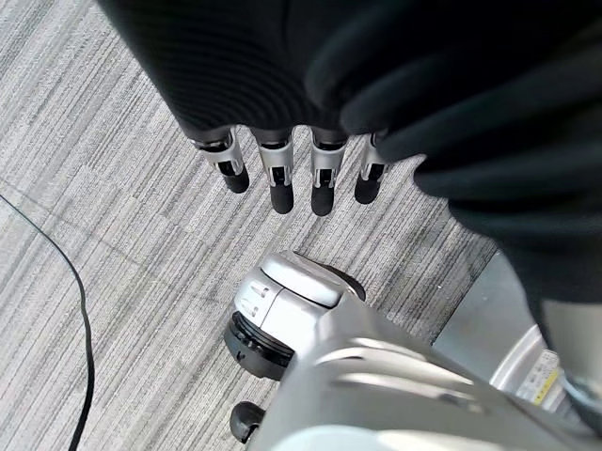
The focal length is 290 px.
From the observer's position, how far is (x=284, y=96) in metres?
0.096

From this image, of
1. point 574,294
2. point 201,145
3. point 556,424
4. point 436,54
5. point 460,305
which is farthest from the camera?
point 460,305

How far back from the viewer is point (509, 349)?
38.2 centimetres

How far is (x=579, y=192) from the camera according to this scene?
0.209 ft

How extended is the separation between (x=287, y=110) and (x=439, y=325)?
1.779ft

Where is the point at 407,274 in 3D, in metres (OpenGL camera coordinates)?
(0.185, -0.058, -0.541)

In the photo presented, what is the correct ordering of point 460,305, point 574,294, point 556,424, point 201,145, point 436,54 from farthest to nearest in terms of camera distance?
point 460,305
point 201,145
point 556,424
point 574,294
point 436,54

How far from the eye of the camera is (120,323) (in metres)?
0.567

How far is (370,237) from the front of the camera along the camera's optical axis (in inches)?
21.30

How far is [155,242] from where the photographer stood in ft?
1.820

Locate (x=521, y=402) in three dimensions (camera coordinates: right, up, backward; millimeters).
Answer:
(89, -66, -122)

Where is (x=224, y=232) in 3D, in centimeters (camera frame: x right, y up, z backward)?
(-15.5, 2.0, -55.0)

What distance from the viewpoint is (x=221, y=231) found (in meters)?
0.550

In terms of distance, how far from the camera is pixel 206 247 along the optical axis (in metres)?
0.553

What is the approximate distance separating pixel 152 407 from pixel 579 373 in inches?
26.36

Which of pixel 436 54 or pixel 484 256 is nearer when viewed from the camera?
pixel 436 54

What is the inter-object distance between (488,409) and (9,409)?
0.862 m

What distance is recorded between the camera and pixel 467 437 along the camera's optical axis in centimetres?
9.2

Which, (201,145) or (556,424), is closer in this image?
(556,424)

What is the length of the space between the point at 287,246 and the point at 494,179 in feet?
1.587

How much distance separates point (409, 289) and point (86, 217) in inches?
24.39

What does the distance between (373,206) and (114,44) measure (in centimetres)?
56.6

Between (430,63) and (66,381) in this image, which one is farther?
(66,381)
